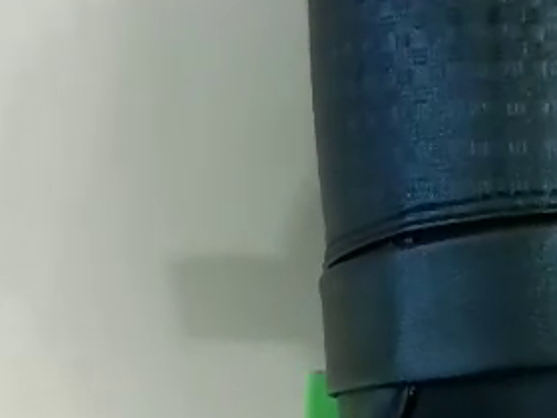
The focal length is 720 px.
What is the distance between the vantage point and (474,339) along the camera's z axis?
0.299 ft

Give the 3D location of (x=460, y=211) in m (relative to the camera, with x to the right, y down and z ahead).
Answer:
(0.024, 0.000, 0.093)

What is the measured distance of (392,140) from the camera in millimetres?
99

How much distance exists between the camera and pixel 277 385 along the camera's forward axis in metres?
0.213

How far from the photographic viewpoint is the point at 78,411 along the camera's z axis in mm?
224

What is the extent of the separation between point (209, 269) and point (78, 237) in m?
0.038

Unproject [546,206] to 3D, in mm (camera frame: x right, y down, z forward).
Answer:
(34, 0, 89)

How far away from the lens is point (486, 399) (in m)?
0.092

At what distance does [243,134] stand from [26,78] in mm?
60

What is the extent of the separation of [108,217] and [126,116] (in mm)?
30

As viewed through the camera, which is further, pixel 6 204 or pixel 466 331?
pixel 6 204

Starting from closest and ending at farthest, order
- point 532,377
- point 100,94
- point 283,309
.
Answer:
point 532,377
point 100,94
point 283,309

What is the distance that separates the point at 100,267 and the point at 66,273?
0.036 ft

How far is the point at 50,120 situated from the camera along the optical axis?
18.5 centimetres

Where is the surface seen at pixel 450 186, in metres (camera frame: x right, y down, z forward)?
(0.023, -0.003, 0.094)

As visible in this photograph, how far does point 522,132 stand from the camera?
9.0 centimetres

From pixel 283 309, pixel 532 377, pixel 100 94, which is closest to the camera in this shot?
pixel 532 377

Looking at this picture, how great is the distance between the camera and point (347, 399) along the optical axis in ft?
0.354

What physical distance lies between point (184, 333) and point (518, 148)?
139 millimetres

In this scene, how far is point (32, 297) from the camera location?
208mm

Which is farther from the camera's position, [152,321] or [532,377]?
[152,321]

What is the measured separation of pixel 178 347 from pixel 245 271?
1.33 inches

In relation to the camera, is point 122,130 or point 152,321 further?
point 152,321
